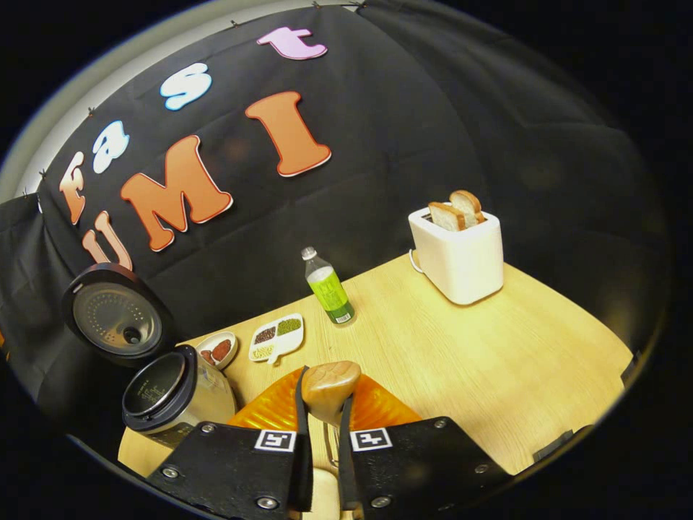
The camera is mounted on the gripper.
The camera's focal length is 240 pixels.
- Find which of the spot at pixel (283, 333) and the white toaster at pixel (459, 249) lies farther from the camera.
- The spot at pixel (283, 333)
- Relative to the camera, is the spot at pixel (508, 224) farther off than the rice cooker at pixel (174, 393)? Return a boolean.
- True
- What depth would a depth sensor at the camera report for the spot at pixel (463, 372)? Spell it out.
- Two hundred seventy-six millimetres
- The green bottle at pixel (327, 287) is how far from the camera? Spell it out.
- Four hundred seventy-six millimetres
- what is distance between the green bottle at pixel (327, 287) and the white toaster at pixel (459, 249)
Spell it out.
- Two hundred seventy-three millimetres
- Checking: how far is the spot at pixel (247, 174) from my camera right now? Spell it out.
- Five hundred ninety-four millimetres
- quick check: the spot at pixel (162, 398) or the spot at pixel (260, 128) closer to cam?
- The spot at pixel (162, 398)
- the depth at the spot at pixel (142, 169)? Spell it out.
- Four hundred eighty-four millimetres
